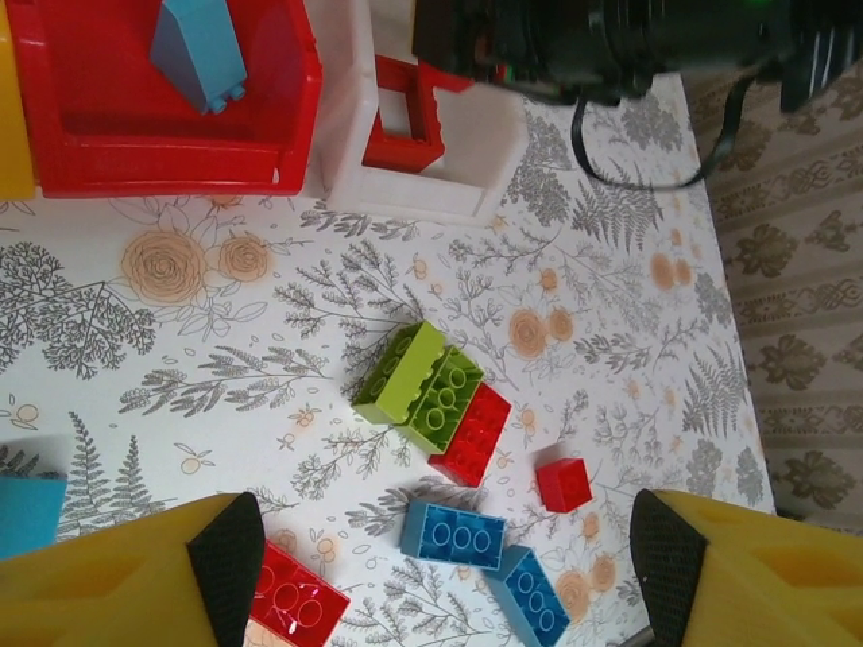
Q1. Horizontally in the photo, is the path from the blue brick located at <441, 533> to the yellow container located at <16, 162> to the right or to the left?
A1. Left

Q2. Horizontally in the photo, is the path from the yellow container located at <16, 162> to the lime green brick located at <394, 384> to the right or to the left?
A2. Right

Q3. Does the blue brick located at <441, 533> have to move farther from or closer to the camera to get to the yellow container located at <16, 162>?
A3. Closer

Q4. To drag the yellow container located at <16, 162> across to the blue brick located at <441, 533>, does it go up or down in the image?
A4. Down

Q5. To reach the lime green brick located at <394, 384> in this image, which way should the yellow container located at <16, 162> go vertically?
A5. Down

